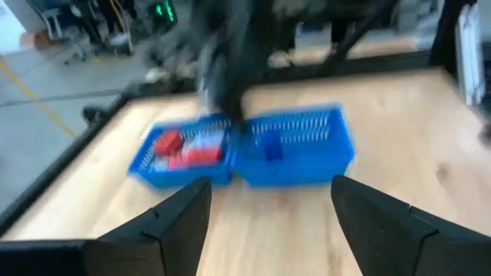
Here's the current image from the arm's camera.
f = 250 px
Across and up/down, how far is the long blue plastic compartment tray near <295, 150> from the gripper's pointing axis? Right 6.4 centimetres; down 9.2 centimetres.
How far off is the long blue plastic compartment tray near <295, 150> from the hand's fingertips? 28.9 centimetres.
